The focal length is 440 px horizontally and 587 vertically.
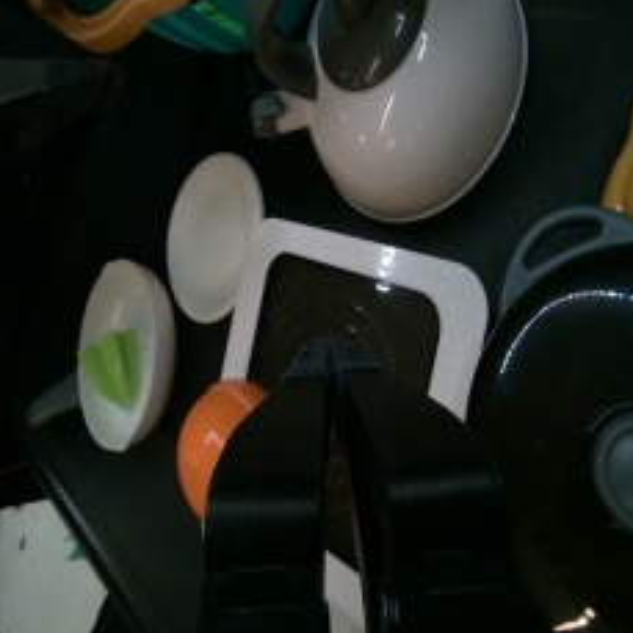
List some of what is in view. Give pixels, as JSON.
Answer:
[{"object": "pot", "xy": [576, 327]}]

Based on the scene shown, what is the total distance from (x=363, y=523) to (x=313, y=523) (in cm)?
4.4

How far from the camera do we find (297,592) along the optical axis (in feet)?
0.224

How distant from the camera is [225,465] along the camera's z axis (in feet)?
0.252

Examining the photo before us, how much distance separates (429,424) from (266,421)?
0.033 meters

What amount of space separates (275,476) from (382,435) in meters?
0.023

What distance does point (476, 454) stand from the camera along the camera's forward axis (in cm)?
7.7

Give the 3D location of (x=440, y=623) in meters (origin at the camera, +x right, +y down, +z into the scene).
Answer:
(0.018, 0.034, 0.065)

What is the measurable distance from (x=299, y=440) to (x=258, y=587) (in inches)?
0.87

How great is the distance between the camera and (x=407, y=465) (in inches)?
2.98

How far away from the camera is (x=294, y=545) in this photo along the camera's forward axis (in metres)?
0.070

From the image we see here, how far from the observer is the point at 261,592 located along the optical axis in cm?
6.8

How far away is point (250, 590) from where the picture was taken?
0.069 metres

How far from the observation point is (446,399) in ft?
0.740

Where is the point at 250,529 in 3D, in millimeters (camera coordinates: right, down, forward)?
(-11, 26, 70)
